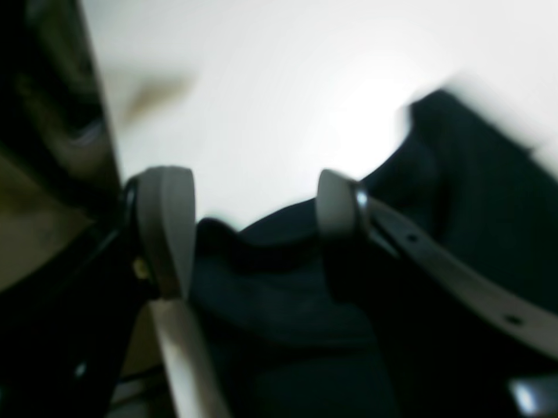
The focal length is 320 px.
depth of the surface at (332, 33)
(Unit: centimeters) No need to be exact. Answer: It's roughly 28 centimeters from the lens.
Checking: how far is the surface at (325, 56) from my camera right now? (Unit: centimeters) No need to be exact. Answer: 27 centimeters or so.
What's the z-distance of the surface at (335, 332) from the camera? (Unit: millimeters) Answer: Somewhere near 194 millimeters.
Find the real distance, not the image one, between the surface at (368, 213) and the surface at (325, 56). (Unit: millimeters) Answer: approx 230 millimeters
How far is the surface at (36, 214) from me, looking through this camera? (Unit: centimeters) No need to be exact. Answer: Approximately 105 centimeters.
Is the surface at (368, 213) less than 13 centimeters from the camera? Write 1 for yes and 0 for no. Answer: 1
